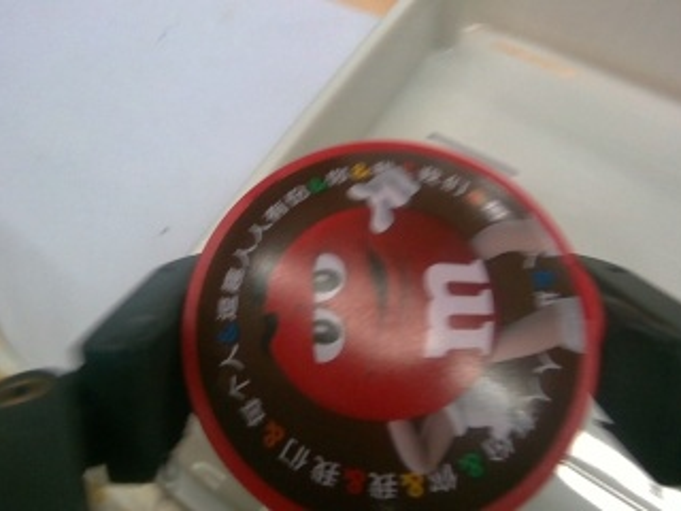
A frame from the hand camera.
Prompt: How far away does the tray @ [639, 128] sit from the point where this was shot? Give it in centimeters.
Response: 17.1 centimeters.

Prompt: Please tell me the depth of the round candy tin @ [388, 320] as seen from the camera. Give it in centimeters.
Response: 7.5 centimeters.

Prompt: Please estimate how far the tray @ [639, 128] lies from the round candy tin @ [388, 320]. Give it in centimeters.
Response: 15.3 centimeters.

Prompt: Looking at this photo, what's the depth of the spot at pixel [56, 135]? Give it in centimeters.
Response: 19.1 centimeters.

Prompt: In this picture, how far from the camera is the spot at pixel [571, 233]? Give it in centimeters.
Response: 15.6 centimeters.

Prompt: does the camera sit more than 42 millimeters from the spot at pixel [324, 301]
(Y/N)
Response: Y.

